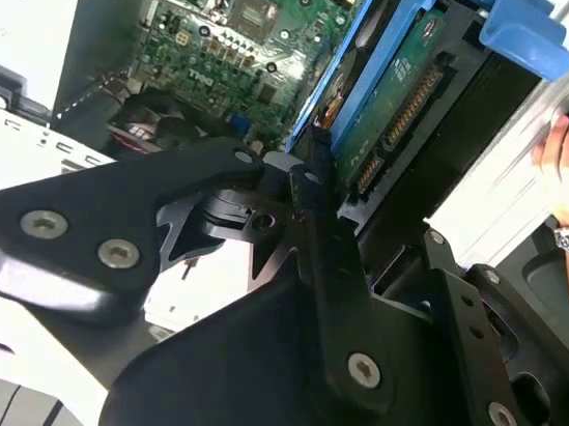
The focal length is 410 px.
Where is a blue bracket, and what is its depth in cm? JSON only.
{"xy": [520, 32], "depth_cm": 9.3}
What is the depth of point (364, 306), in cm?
7.7
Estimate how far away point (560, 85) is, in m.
0.454
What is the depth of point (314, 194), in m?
0.113
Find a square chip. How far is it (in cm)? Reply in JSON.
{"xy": [254, 12], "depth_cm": 39.9}
